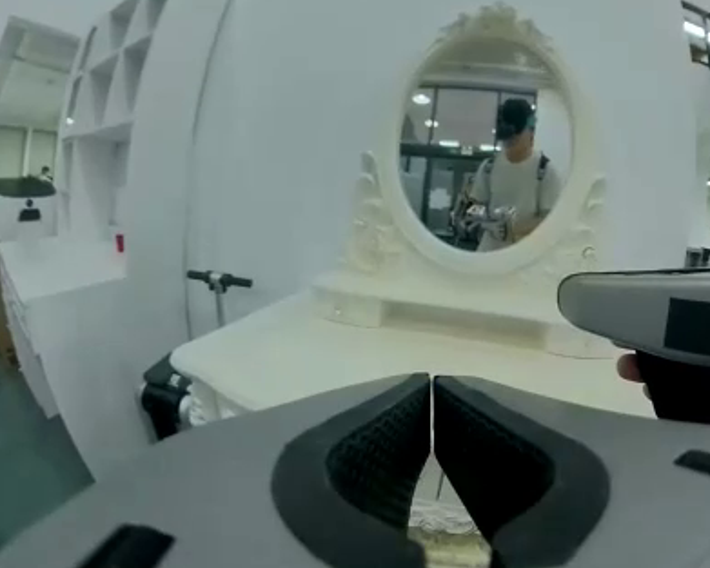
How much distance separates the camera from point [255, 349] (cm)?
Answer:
Roughly 55.4 centimetres.
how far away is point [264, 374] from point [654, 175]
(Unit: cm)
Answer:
About 101.4 centimetres apart.
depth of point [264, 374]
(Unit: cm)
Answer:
I'd estimate 47.8 centimetres.
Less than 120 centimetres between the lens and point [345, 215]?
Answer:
Yes
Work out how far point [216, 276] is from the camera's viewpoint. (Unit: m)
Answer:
It's 0.909 metres away.
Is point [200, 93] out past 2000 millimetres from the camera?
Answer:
No
